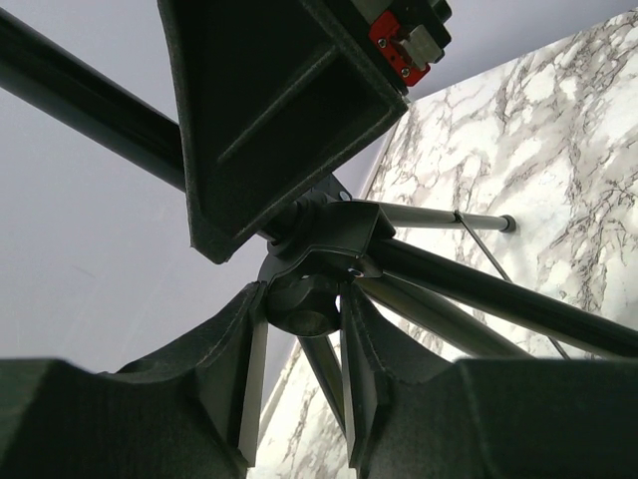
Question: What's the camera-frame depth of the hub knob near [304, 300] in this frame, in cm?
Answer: I'd say 13.2 cm.

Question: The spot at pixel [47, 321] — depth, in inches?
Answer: About 18.3 in.

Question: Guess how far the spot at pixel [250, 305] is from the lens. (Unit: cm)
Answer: Roughly 11.6 cm from the viewpoint.

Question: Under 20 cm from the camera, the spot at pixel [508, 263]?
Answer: no

